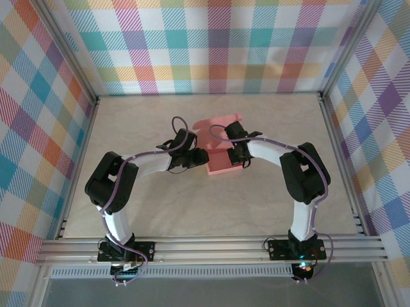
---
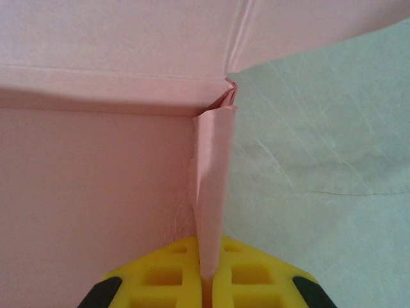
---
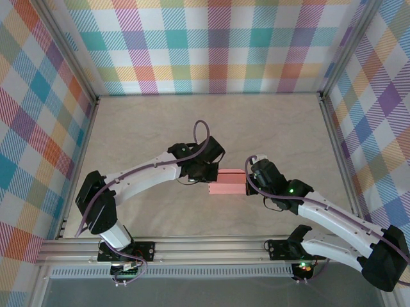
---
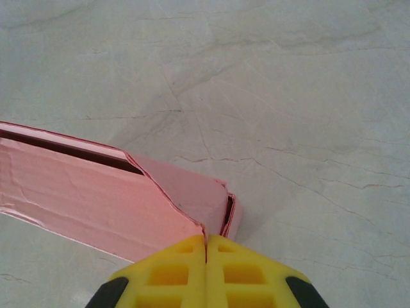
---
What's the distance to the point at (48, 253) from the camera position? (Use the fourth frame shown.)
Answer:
22.7 cm
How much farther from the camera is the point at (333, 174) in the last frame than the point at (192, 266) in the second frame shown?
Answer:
13.6 cm
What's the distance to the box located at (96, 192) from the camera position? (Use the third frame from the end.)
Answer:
10.0 cm
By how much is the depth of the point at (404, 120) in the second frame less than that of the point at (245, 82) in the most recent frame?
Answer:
12.8 cm
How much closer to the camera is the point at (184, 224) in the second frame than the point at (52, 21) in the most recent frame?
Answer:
20.2 cm
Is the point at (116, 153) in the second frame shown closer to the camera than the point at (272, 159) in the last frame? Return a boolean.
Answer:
true
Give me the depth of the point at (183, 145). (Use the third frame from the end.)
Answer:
10.1 cm
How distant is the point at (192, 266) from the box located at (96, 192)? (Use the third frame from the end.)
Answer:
5.3 cm
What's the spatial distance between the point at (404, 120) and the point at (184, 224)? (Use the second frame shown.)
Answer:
10.8 cm
